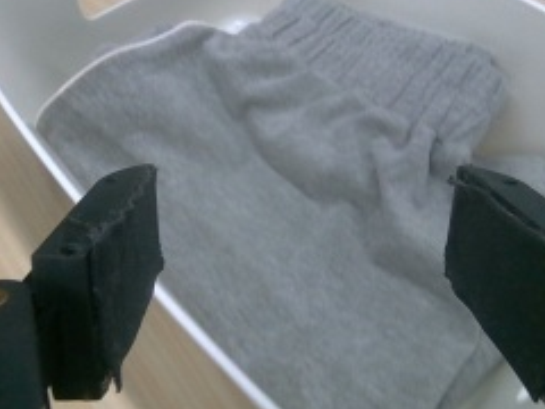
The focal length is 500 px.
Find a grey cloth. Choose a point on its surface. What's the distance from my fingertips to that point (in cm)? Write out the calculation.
Where the fingertips would meet: at (297, 192), depth: about 11.2 cm
Grey cloth: at (307, 144), depth: about 25.0 cm
Forward = object depth - fingertip depth = 25.0 - 11.2 = 13.8 cm
Right of the fingertips: about 1.6 cm
Down from the fingertips: about -1.6 cm
Distance = sqrt(forward^2 + right^2 + down^2) = sqrt(13.8^2 + 1.6^2 + (-1.6)^2) = 14.0 cm
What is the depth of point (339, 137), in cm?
24.7
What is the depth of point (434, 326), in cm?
21.0
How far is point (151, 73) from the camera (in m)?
0.25
